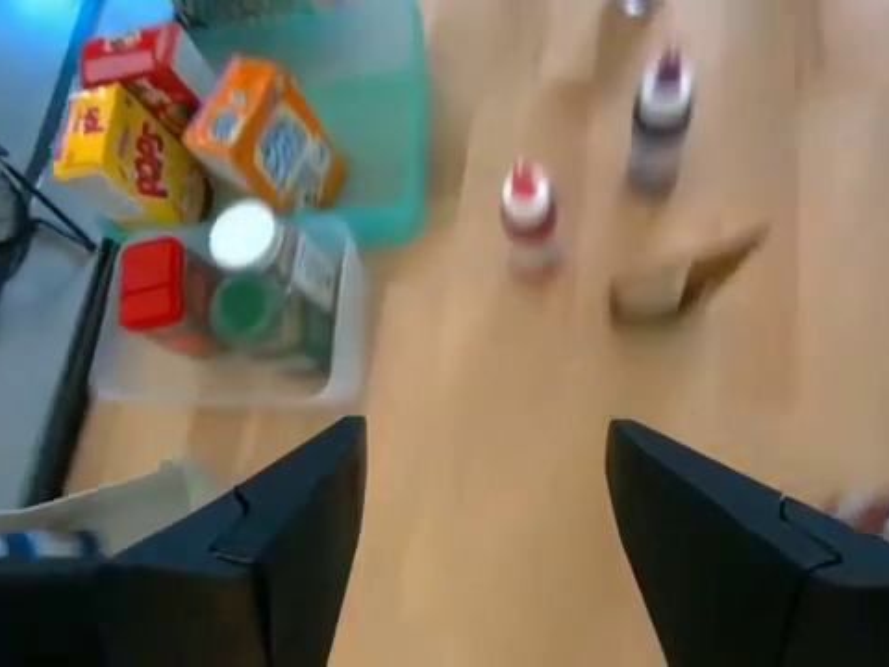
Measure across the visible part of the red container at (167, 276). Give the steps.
Real size: about 8.1 cm
Opposite edges: (171, 238), (171, 349)
Size in the image = 349 - 238 = 111 px
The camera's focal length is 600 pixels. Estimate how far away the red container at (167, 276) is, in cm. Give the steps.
Depth = focal length * real size / size in the image = 600 * 8.1 / 111 = 43.8 cm
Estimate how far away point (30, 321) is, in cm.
164.9
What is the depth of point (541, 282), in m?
0.429
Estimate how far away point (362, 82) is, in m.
0.522
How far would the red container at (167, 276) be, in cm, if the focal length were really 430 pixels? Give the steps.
Depth = focal length * real size / size in the image = 430 * 8.1 / 111 = 31.4 cm
